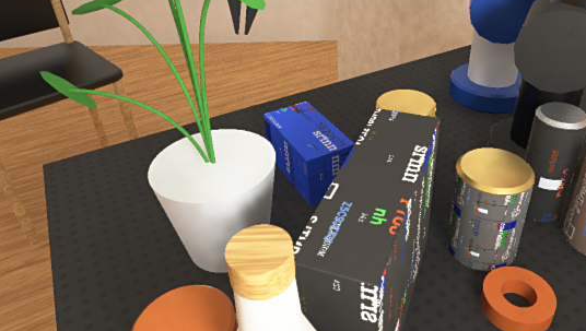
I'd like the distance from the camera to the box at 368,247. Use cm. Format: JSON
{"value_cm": 30.4}
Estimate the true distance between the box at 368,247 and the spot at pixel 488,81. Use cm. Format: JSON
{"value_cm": 53.1}
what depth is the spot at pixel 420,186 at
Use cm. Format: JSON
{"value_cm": 37.4}
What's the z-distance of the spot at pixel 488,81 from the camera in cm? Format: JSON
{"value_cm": 72.3}
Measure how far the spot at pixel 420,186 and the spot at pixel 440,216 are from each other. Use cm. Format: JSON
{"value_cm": 19.4}
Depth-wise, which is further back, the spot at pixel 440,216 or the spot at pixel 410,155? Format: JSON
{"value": "spot at pixel 440,216"}
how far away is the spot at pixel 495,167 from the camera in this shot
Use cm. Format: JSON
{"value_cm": 44.0}
